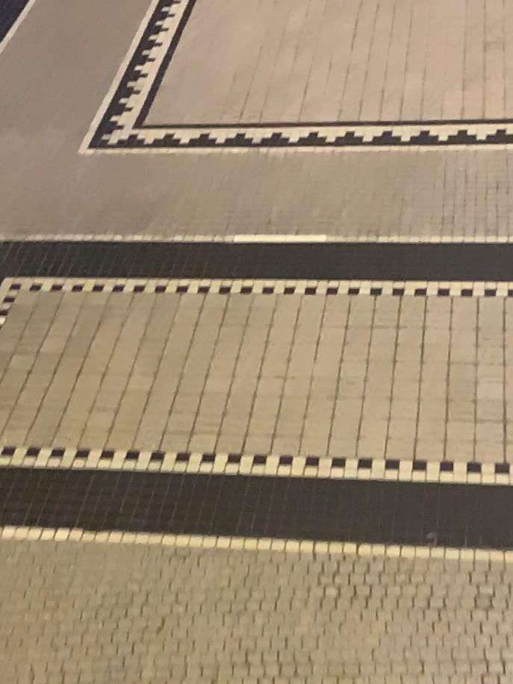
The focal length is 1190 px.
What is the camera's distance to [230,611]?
1.57 m

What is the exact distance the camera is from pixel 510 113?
250 cm

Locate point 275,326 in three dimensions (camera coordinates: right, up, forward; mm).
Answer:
(32, 26, 2033)

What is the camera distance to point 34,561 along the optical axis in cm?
168

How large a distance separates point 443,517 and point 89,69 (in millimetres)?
1633

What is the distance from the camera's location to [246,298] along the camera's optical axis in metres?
2.10

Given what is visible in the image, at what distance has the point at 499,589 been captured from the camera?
5.11 feet

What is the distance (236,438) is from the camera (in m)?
1.83

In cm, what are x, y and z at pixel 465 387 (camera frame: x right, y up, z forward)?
(33, -7, 186)

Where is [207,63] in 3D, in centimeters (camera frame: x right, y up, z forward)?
(-11, 66, 281)

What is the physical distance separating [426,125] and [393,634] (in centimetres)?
130

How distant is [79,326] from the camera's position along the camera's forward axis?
209cm

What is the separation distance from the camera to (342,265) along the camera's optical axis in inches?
84.6

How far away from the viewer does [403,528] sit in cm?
167
